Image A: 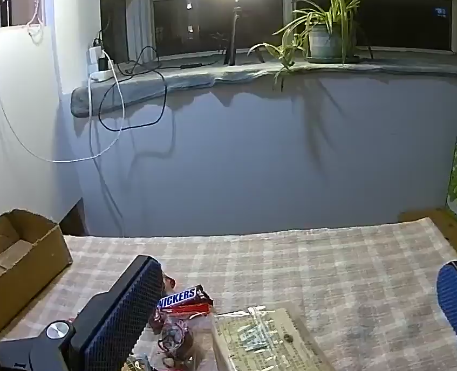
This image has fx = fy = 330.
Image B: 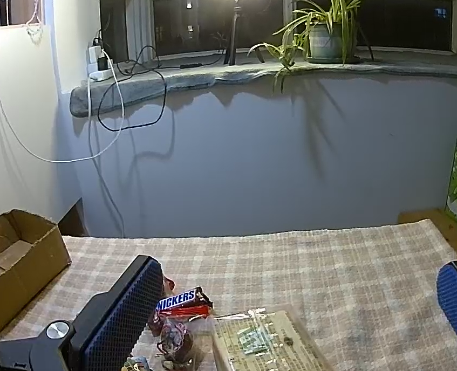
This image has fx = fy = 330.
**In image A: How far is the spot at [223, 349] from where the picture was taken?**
~274 mm.

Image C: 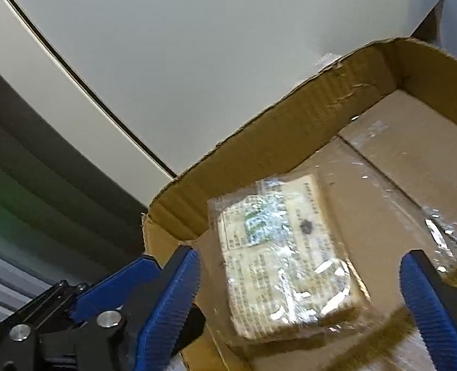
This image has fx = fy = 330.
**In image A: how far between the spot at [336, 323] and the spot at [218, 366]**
~131 mm.

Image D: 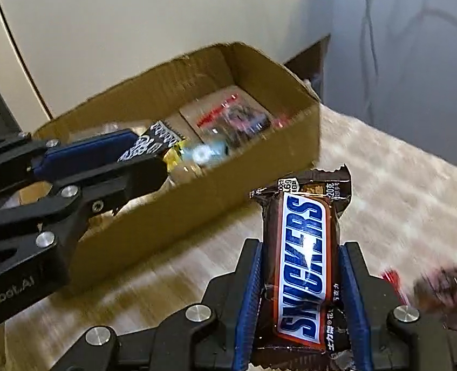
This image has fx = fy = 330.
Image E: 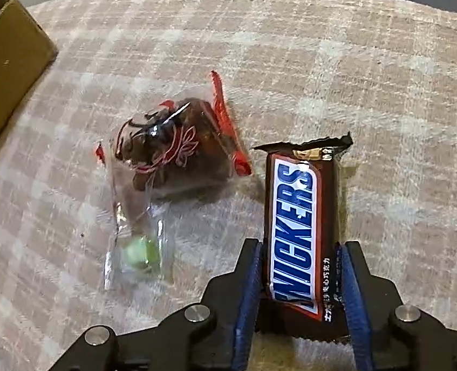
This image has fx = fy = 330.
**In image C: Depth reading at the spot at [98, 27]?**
~228 mm.

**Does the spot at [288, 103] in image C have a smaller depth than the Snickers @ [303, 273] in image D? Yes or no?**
No.

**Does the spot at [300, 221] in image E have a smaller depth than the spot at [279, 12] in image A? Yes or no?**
Yes.

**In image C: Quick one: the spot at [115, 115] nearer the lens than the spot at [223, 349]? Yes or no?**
No.

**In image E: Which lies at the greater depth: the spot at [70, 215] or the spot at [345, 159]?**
The spot at [70, 215].

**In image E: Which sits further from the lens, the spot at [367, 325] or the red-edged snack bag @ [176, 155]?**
The red-edged snack bag @ [176, 155].

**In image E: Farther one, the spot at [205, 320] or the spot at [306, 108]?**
The spot at [306, 108].

